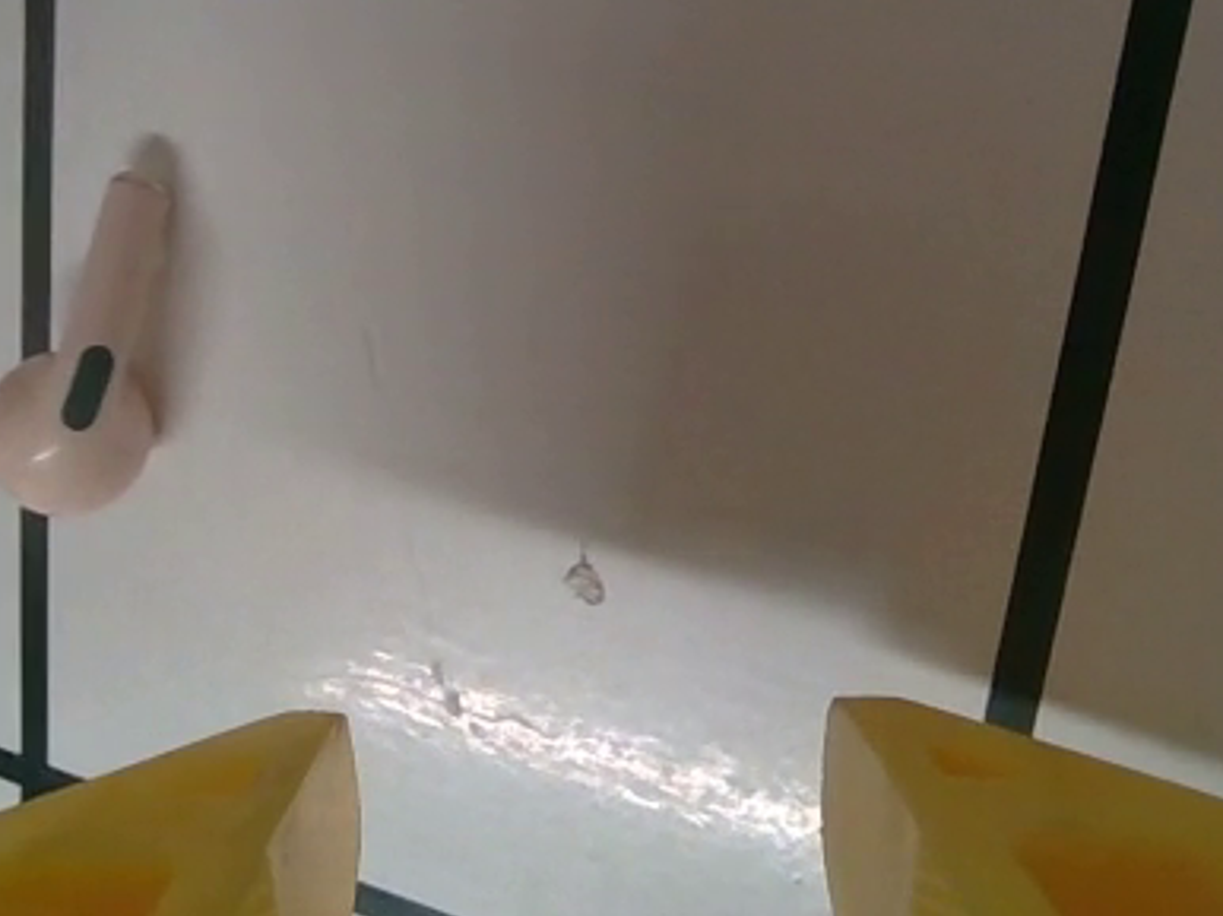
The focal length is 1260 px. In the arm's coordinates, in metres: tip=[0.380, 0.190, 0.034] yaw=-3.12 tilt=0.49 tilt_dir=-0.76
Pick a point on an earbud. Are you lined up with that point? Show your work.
Earbud: at (68, 423)
Going straight down, the gripper lands at: (660, 666)
Error right in the image: about -0.050 m
Error up in the image: about 0.022 m
Image right, in the arm's axes = (cos(yaw), sin(yaw)) = (cos(-3.12), sin(-3.12)) = (-1.000, -0.022)
Image up, in the arm's axes = (-sin(yaw), cos(yaw)) = (0.022, -1.000)
Move = error right * image right + error up * image up = -0.050 * (-1.000, -0.022) + 0.022 * (0.022, -1.000) = (0.050, -0.021) m
Target = tip + move = (0.380, 0.190) + (0.050, -0.021) = (0.430, 0.169) m
Length of the move = sqrt(0.050^2 + (-0.021)^2) = 0.054 m
Lined up (within 0.02 m)? 0.054 >= 0.02, so no
